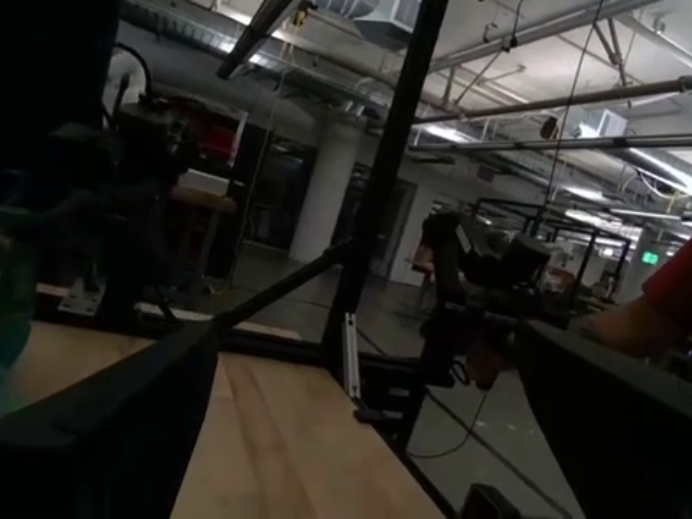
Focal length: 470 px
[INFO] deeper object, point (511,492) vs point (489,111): point (489,111)
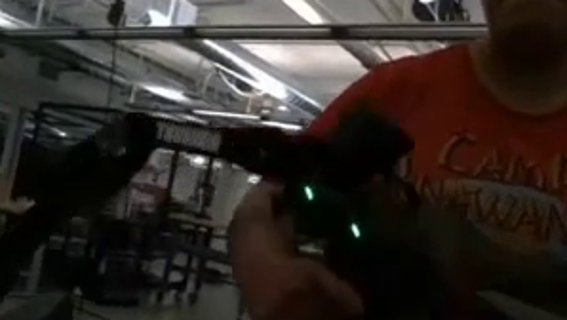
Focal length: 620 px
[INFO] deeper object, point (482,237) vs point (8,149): point (8,149)
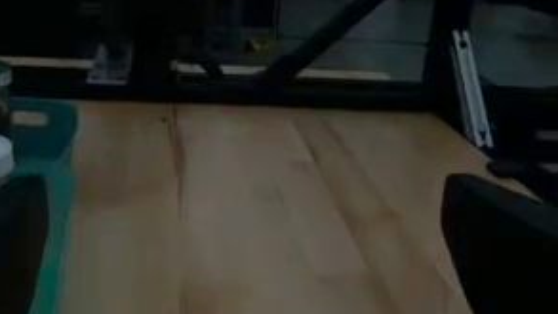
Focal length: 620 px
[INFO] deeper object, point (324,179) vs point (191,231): point (324,179)
